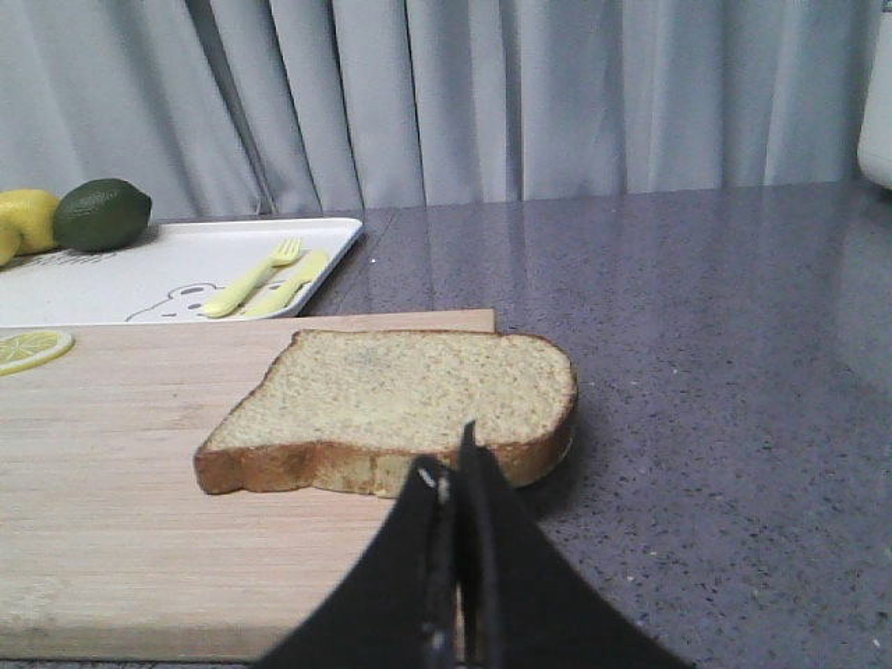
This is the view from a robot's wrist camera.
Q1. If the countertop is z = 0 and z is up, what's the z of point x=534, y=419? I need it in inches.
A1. Its height is 1.3 inches.

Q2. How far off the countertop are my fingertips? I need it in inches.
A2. The drop is 3.8 inches.

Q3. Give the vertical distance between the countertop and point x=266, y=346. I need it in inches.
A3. It's 0.6 inches up.

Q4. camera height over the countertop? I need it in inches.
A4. The camera is at 6.7 inches.

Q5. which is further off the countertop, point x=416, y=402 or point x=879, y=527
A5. It's point x=416, y=402.

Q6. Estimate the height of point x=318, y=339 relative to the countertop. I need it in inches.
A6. It's 1.3 inches up.

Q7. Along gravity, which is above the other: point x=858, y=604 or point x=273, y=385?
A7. It's point x=273, y=385.

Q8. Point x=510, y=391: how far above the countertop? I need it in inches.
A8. Its height is 1.4 inches.

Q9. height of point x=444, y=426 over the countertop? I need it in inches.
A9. It's 1.4 inches up.

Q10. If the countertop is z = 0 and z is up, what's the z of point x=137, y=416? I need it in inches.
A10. It's 0.6 inches up.

